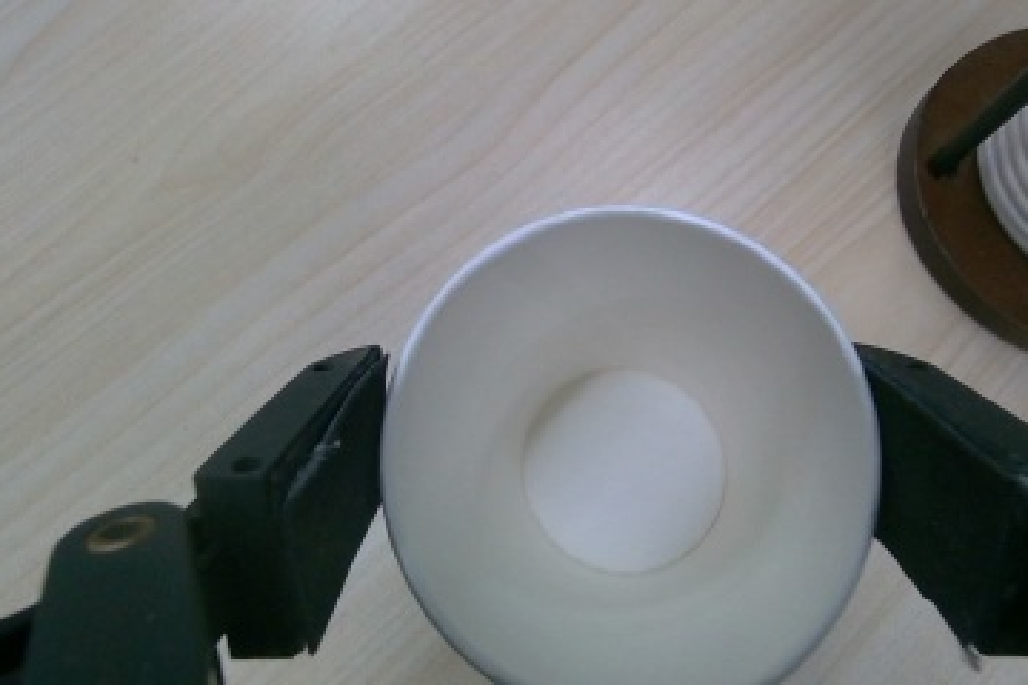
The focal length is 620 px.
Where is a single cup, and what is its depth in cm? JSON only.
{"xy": [629, 466], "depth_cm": 10.8}
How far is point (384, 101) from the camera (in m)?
0.20
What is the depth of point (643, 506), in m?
0.10
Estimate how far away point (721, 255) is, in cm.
9.1
